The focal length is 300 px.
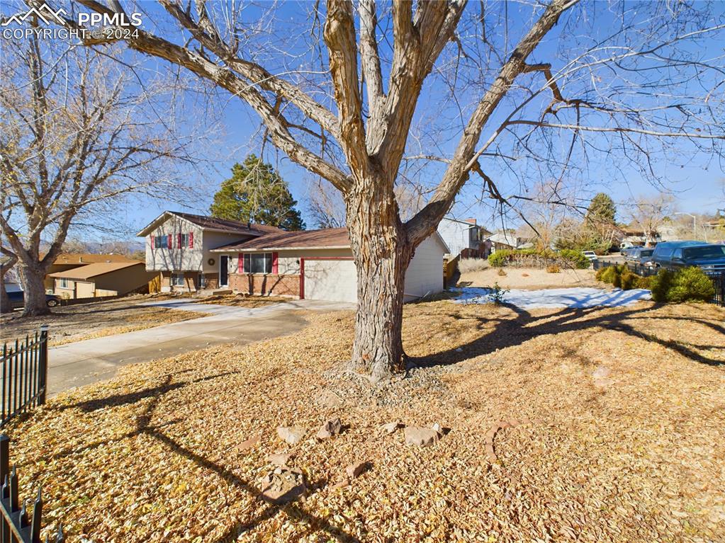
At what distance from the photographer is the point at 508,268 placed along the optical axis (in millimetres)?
22842

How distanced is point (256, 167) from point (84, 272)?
109 ft

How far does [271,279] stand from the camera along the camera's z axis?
16.5 m

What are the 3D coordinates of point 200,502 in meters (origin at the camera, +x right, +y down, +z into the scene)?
(-1.13, 1.62, 2.14)

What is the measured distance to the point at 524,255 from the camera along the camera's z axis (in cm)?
2378

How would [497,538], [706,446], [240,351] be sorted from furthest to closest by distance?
[240,351], [706,446], [497,538]

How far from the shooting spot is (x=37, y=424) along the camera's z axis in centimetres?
332

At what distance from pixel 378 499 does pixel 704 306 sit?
10.5 m

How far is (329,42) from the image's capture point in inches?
109

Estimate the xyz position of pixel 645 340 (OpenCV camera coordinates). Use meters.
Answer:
(4.77, 1.17, 5.14)

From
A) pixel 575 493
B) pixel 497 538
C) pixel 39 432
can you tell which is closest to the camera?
pixel 497 538

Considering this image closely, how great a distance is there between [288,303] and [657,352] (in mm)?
12199

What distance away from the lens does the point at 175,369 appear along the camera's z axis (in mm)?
4888

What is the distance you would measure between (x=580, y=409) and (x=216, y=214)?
33.7m

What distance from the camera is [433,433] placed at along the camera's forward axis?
2870 mm

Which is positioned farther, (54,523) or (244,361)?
(244,361)

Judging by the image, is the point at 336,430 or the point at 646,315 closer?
the point at 336,430

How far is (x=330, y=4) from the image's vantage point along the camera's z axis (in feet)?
8.83

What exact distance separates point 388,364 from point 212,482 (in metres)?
2.31

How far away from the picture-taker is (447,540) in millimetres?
1821

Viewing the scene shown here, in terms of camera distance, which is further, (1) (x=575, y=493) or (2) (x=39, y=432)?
(2) (x=39, y=432)

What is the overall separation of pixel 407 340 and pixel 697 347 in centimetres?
468

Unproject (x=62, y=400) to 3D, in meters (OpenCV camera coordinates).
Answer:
(-3.85, 1.65, 3.91)
